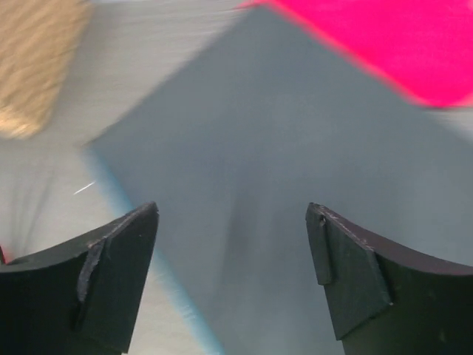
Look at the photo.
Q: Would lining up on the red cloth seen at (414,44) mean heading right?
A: yep
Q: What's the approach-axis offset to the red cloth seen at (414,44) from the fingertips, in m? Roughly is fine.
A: roughly 0.23 m
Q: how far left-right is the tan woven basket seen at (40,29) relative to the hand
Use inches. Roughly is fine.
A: 11 in to the left
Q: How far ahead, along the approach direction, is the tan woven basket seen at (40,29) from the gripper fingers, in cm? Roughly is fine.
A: roughly 34 cm
